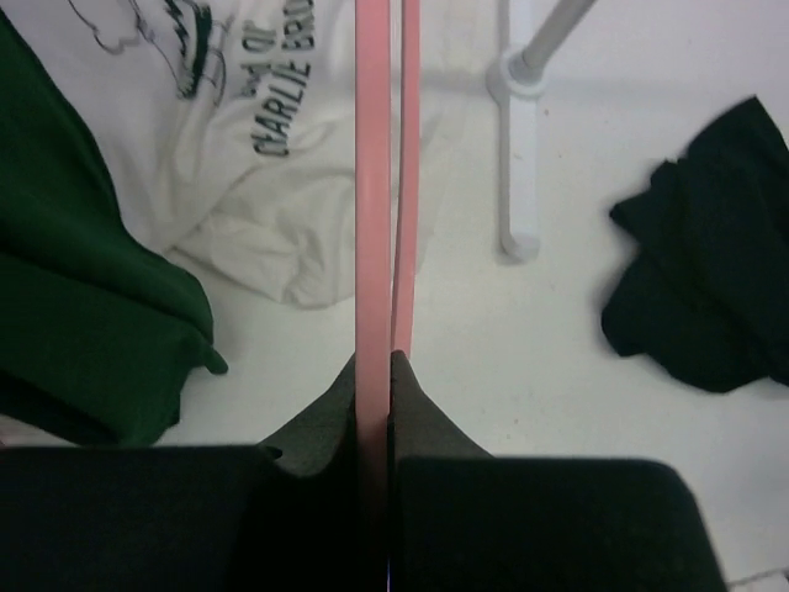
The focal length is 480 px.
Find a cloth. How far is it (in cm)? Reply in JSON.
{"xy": [699, 301], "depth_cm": 44.6}
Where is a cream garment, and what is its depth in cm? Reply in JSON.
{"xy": [215, 104], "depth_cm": 39.4}
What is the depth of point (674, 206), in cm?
46.5
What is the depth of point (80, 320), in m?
0.191
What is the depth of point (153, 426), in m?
0.304
